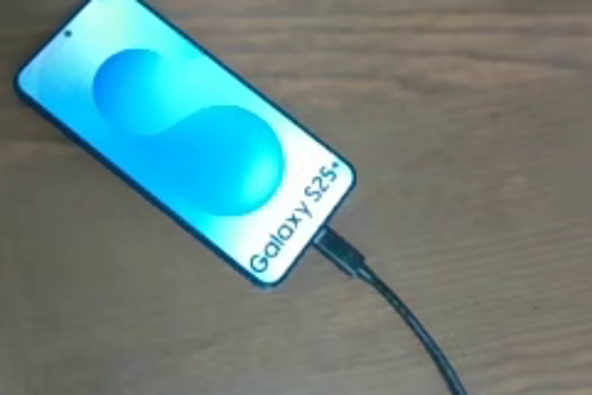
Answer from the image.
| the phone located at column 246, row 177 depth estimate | 0.37 metres. |
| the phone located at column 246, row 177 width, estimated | 0.07 metres. |
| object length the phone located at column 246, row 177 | 0.15 metres. |
